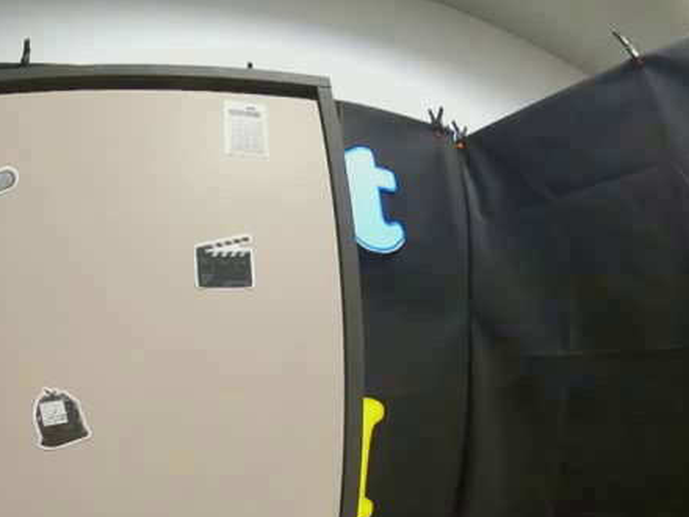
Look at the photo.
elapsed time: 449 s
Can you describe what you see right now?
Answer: I see a beige panel with a dark frame and several stickers on it, standing in front of black cloth that is held up with clips and has a blue letter and a partly hidden yellow shape on it.
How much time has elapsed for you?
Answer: 449 seconds
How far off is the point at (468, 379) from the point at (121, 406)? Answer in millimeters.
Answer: 871
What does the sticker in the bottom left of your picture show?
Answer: A black garbage bag.
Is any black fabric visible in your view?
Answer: Yes, black fabric is visible.
